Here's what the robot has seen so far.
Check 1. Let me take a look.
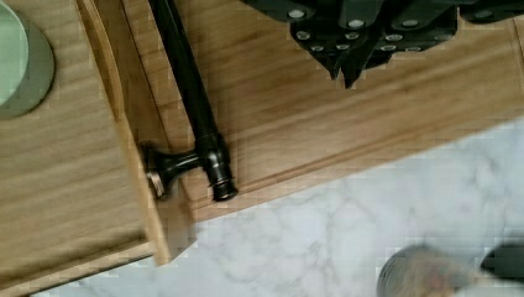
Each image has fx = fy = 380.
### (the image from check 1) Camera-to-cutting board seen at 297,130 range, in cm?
40.6

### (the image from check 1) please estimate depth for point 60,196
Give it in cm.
39.8

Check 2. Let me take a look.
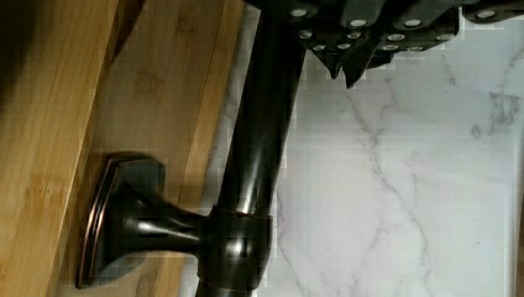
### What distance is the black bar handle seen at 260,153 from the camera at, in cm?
12.7

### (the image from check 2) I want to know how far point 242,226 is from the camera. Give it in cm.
12.5

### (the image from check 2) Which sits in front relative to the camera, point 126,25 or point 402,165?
point 126,25

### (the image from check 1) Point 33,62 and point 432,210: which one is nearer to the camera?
point 33,62

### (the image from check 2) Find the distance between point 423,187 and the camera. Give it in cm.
21.5

